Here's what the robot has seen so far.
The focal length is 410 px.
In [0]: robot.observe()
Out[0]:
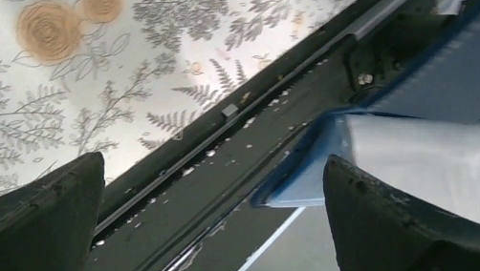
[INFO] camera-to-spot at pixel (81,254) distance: 12.7 cm
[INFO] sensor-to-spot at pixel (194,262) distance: 36.0 cm
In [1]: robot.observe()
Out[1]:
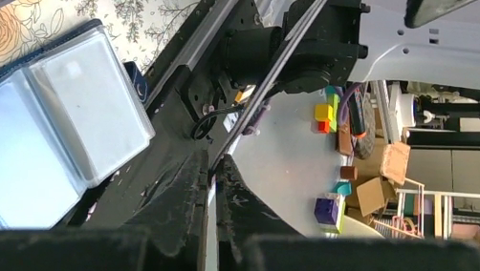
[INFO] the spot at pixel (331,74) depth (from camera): 40.1 cm
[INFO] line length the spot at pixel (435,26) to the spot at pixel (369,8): 6.2 cm
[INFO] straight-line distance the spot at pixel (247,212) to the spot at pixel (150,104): 29.1 cm
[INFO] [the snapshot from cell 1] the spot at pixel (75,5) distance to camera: 28.6 cm
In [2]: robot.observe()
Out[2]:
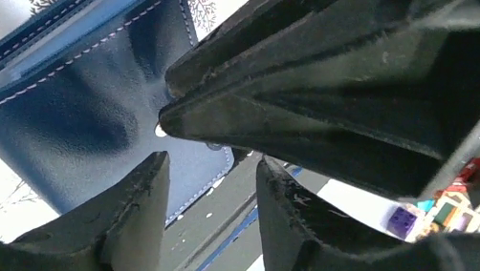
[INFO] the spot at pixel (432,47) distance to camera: 9.1 cm
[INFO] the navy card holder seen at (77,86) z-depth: 12.0 cm
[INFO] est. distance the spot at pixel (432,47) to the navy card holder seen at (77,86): 9.6 cm
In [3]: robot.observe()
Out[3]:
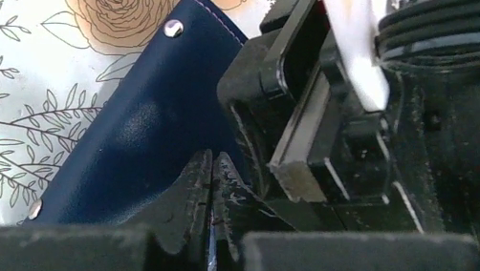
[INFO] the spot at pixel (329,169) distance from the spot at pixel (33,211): 10.9 cm
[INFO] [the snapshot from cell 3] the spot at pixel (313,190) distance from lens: 6.9 cm
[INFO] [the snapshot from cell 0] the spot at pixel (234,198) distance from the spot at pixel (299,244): 11.6 cm
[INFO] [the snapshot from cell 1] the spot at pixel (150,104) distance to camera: 36.6 cm
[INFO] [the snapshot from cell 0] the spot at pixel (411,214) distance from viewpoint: 9.3 cm
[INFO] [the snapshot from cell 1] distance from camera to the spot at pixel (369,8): 38.8 cm
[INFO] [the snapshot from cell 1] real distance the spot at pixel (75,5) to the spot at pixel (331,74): 24.0 cm
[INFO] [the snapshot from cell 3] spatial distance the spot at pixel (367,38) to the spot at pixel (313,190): 2.8 cm
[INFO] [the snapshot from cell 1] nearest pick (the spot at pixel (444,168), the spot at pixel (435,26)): The spot at pixel (435,26)
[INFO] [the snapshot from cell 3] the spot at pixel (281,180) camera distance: 7.0 cm
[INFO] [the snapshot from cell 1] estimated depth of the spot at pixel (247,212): 9.1 cm
